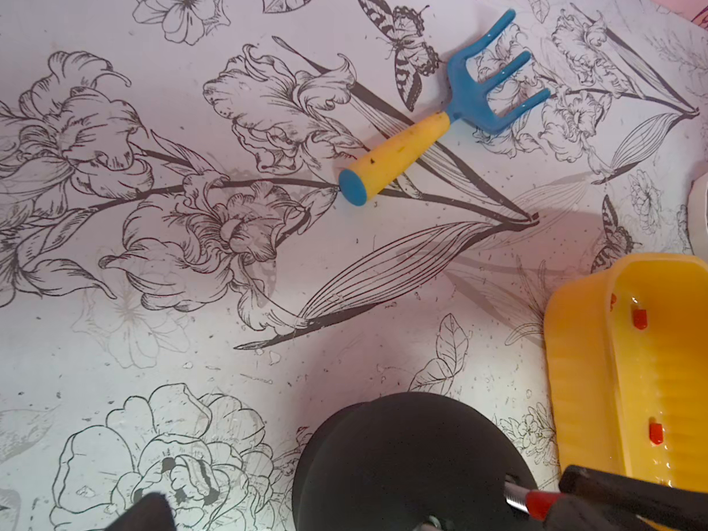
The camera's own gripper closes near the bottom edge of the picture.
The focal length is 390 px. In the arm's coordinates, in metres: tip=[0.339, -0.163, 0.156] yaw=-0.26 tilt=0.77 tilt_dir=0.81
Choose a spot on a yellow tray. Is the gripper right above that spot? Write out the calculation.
Yellow tray: at (633, 378)
Spot straight below the gripper: (258, 438)
Error right in the image ~ 0.344 m
Error up in the image ~ 0.028 m
Image right, in the arm's axes = (cos(yaw), sin(yaw)) = (cos(-0.26), sin(-0.26)) = (0.966, -0.257)
Image up, in the arm's axes = (-sin(yaw), cos(yaw)) = (0.257, 0.966)
Move = error right * image right + error up * image up = 0.344 * (0.966, -0.257) + 0.028 * (0.257, 0.966) = (0.339, -0.061) m
Goal = tip + move = (0.339, -0.163) + (0.339, -0.061) = (0.678, -0.224) m
Distance to move = sqrt(0.339**2 + (-0.061)**2) = 0.344 m
Lined up (within 0.02 m)? 0.344 >= 0.02, so no
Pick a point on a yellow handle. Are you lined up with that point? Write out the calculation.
Yellow handle: at (387, 162)
Spot straight below the gripper: (258, 438)
Error right in the image ~ 0.072 m
Error up in the image ~ 0.164 m
Image right, in the arm's axes = (cos(yaw), sin(yaw)) = (cos(-0.26), sin(-0.26)) = (0.966, -0.257)
Image up, in the arm's axes = (-sin(yaw), cos(yaw)) = (0.257, 0.966)
Move = error right * image right + error up * image up = 0.072 * (0.966, -0.257) + 0.164 * (0.257, 0.966) = (0.112, 0.140) m
Goal = tip + move = (0.339, -0.163) + (0.112, 0.140) = (0.451, -0.023) m
Distance to move = sqrt(0.112**2 + 0.140**2) = 0.179 m
Lined up (within 0.02 m)? 0.179 >= 0.02, so no
